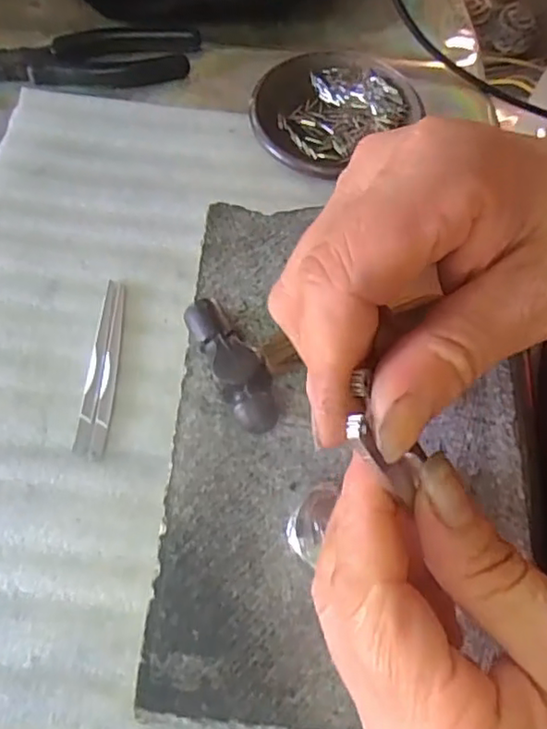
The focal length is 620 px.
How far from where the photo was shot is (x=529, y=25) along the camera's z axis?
116.3cm

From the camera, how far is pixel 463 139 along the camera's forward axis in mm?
138

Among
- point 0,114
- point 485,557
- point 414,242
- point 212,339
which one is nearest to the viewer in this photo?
point 414,242

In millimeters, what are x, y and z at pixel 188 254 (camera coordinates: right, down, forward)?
(-52, -67, 370)

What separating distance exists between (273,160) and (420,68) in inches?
6.05

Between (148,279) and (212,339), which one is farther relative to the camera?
(148,279)

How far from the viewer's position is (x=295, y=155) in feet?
1.275

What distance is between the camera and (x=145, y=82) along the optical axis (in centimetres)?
42.5

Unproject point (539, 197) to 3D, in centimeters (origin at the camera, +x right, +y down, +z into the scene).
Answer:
(6.4, -4.0, 14.8)

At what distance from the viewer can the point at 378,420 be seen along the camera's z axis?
14.4cm

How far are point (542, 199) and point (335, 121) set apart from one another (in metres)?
0.295

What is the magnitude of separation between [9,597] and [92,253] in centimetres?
19.1

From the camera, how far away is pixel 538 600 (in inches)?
6.02

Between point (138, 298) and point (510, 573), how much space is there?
26.1 centimetres

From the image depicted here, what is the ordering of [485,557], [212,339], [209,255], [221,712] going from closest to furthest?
[485,557]
[221,712]
[212,339]
[209,255]

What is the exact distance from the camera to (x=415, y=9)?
0.495m

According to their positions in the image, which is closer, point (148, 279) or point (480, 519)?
point (480, 519)

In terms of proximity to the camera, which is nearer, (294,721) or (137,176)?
(294,721)

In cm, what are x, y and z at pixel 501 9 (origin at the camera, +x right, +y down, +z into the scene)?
(44.7, -69.7, 117.9)

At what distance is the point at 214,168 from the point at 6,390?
0.189 metres

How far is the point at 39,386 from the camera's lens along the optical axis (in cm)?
33.4

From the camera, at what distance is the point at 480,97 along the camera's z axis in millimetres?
434

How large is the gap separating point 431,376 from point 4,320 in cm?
27.8
